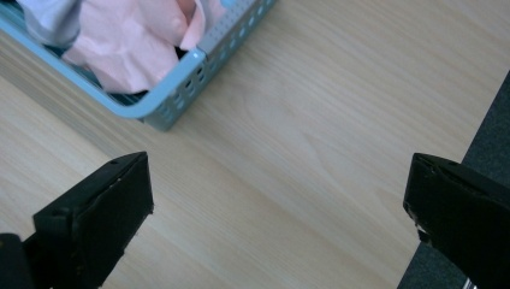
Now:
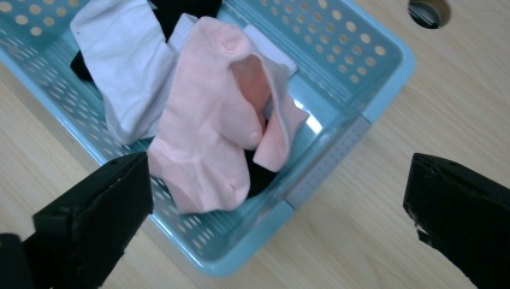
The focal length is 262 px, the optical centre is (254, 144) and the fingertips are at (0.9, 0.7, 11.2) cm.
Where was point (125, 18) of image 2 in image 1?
out of view
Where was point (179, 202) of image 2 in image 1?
[105, 83]
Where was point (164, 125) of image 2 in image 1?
[86, 20]
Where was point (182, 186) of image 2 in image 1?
[108, 71]
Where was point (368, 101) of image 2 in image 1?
out of view
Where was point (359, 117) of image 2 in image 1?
out of view
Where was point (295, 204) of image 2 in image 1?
[205, 48]
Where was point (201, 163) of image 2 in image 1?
[128, 54]
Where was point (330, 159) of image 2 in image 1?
[235, 7]
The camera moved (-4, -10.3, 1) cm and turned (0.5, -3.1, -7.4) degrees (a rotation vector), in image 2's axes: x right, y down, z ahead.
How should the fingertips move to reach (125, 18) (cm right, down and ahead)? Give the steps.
In image 1: out of view, so can't triangulate
Depth by eye ≈ 26.6 cm
Right of the camera = (x − centre x) × depth / focal length = (125 − 254) × 26.6 / 262 = -13.1 cm
Down from the camera = (y − centre y) × depth / focal length = (18 − 144) × 26.6 / 262 = -12.8 cm
From the fingertips = (right, down, depth) − fingertips = (-13.1, -12.8, 26.6) − (0.9, 0.7, 11.2) = (-14.0, -13.5, 15.4) cm
If I closed now, would that point be between the fingertips? no
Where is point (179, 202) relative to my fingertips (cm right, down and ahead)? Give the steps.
In image 1: (105, 83)
Lens distortion: small
With the camera's turn undone = (105, 83) rotated by (-0.5, 3.1, 7.4) degrees = (132, 70)
Parallax in y = 70 − 202 = -132 px
Pixels from centre = 70 − 144 = -74 px
Depth = (focal length × move down − pixels from centre × move ahead) / parallax = (262 × (-10.3) − (-74) × 1) / (-132) = (-2698.6 − (-74)) / (-132) = -2624.6 / (-132) = 19.9 cm
Right of the camera = (x − centre x) × depth / focal length = (179 − 254) × 19.9 / 262 = -5.7 cm
Down from the camera = (y − centre y) × depth / focal length = (202 − 144) × 19.9 / 262 = 4.4 cm
From the fingertips = (right, down, depth) − fingertips = (-5.7, 4.4, 19.9) − (0.9, 0.7, 11.2) = (-6.6, 3.7, 8.7) cm
If I closed now, would that point be between the fingertips? no
